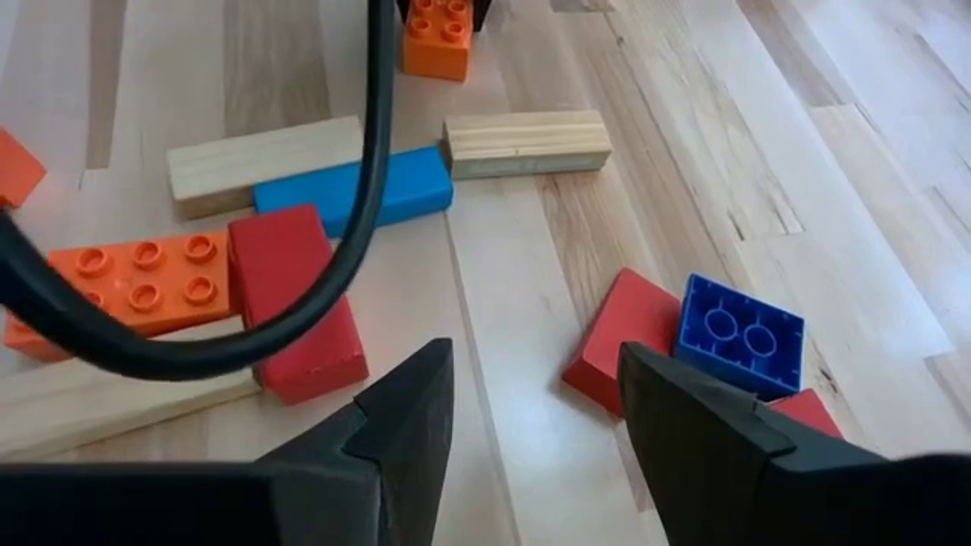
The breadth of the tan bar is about 2.8 cm.
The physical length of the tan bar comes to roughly 7.6 cm.
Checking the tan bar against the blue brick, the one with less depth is the blue brick.
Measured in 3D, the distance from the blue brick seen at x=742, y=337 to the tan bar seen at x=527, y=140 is 12.0 cm.
